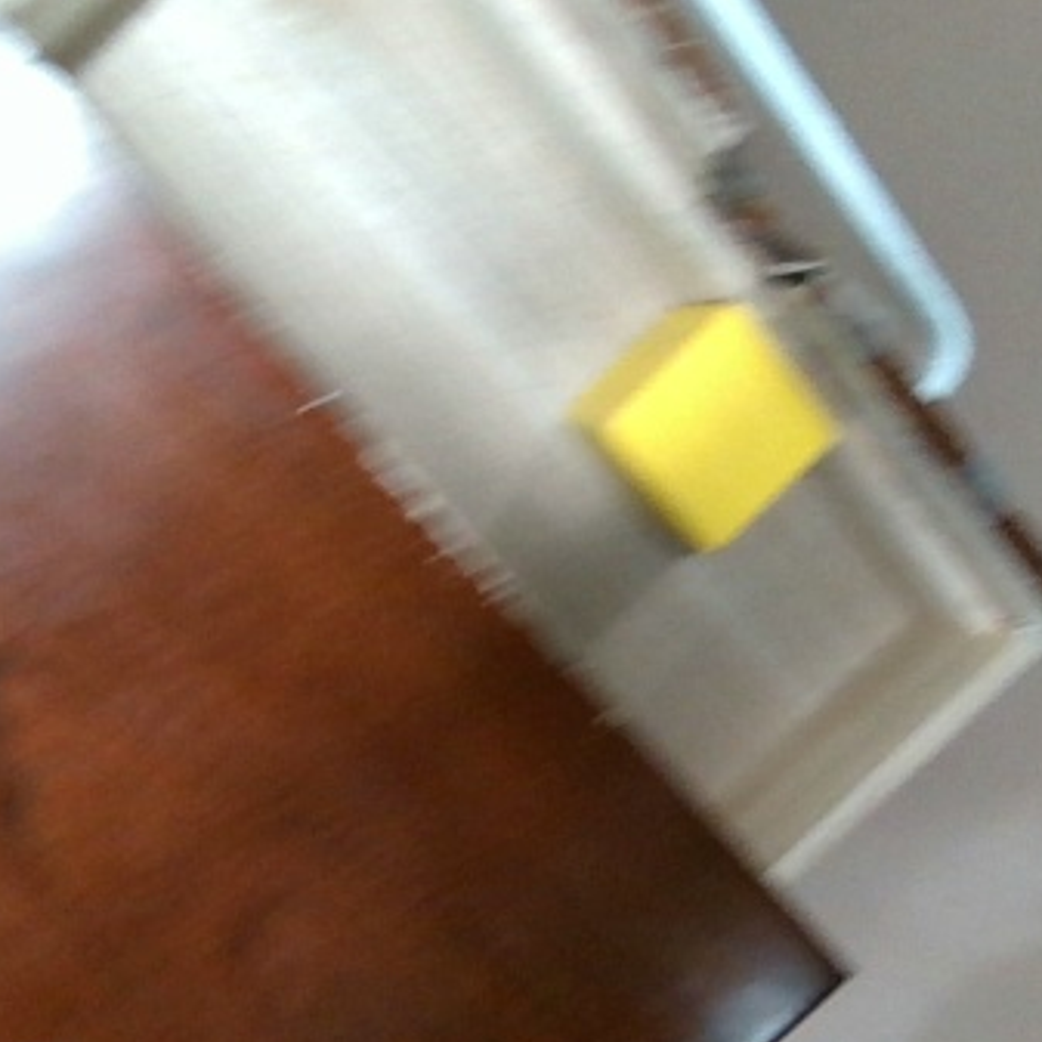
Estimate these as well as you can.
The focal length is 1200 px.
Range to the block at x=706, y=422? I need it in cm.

Around 33.6 cm.

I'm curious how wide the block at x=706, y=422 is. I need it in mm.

55 mm wide.

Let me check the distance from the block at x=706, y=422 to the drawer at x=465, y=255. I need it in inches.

approx 3.5 in

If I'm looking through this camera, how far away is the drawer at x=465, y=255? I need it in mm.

Around 354 mm.

